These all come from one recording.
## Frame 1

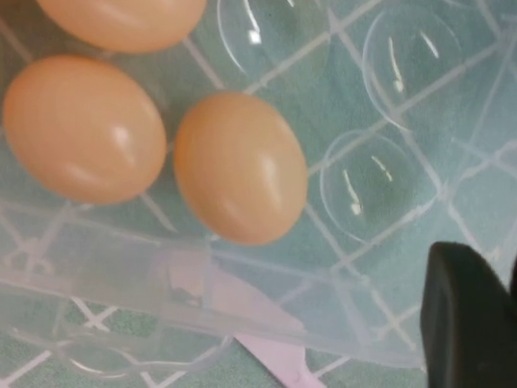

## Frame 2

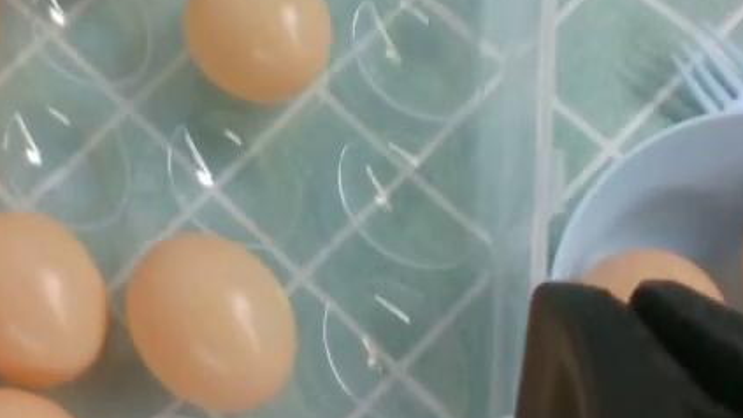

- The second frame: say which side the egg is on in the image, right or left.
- Left
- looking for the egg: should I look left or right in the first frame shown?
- Left
